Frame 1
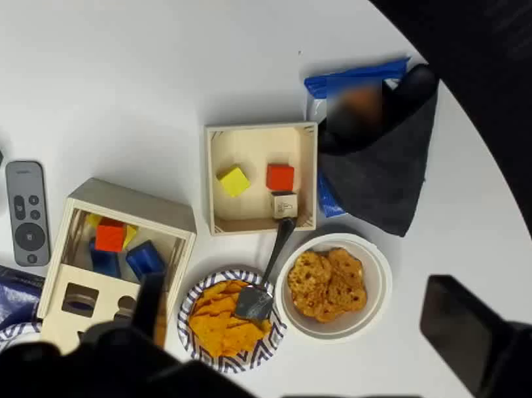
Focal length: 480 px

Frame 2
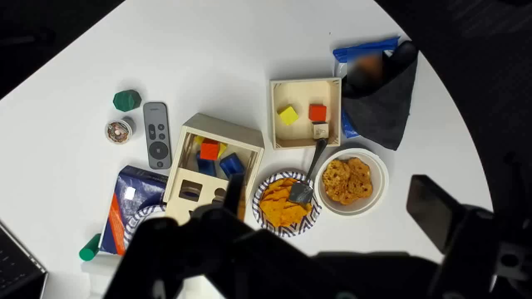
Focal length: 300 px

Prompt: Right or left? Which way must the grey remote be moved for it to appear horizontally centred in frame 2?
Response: Right

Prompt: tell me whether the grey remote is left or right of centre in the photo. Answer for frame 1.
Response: Left

